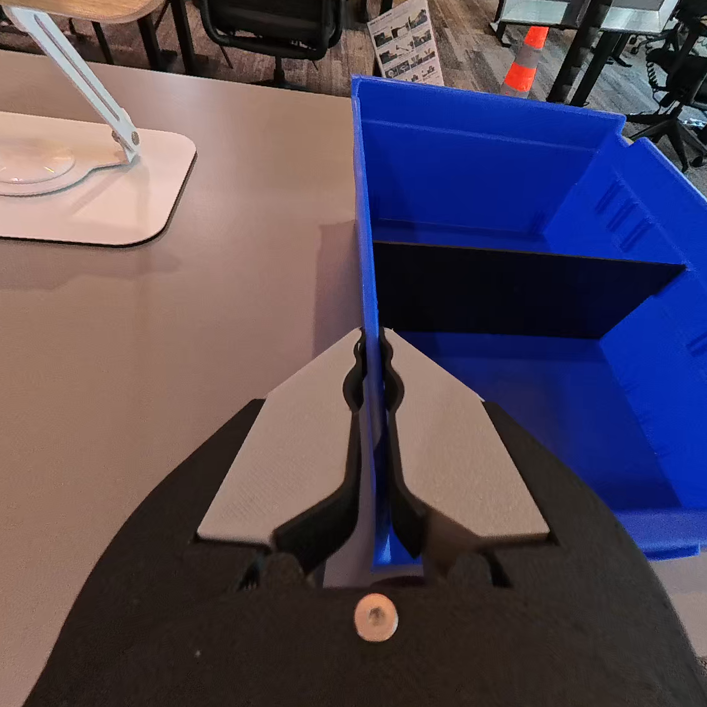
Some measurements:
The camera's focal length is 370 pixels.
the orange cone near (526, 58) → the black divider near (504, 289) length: 1606 mm
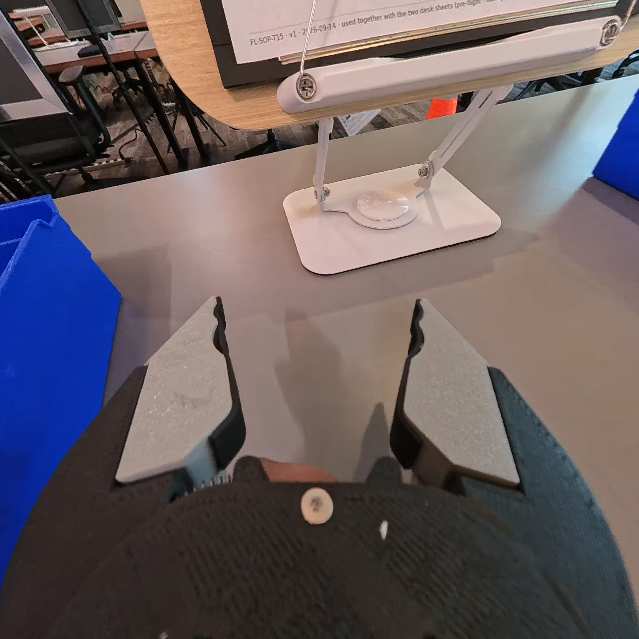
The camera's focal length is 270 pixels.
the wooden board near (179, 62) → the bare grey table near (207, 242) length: 189 mm
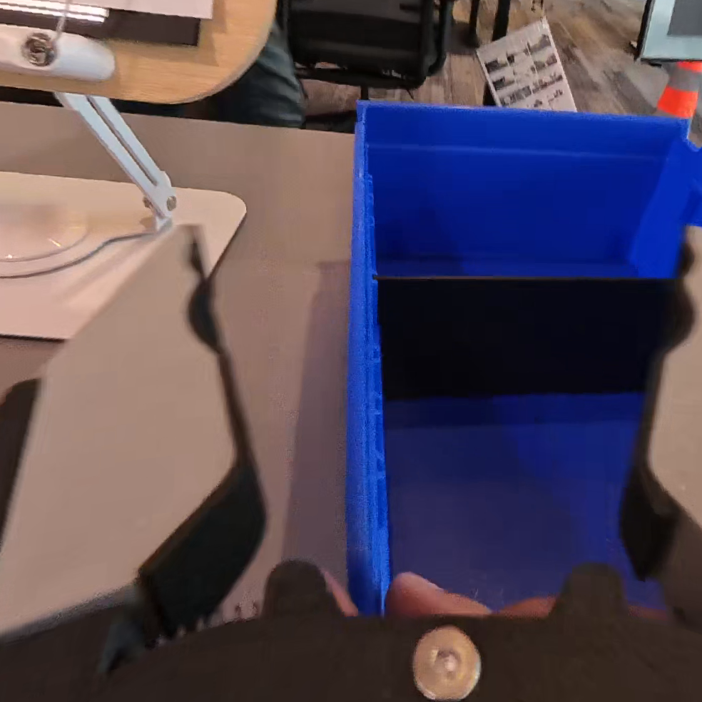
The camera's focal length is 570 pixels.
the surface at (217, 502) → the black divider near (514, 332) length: 209 mm
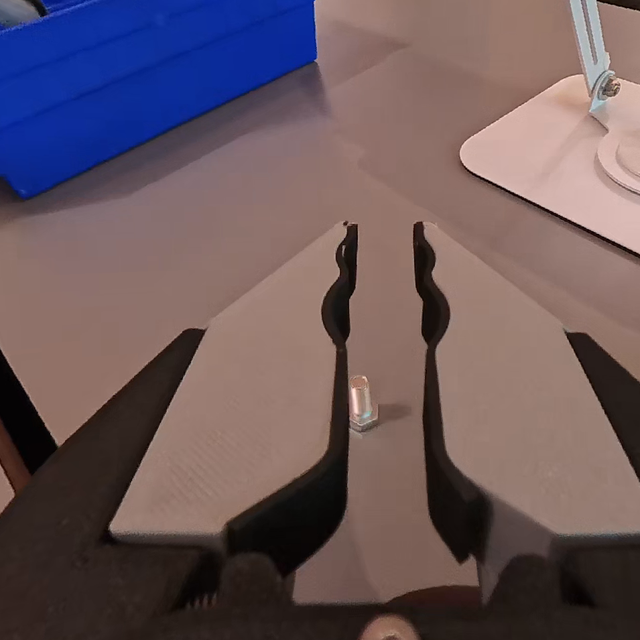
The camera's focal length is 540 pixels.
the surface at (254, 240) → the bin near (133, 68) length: 159 mm
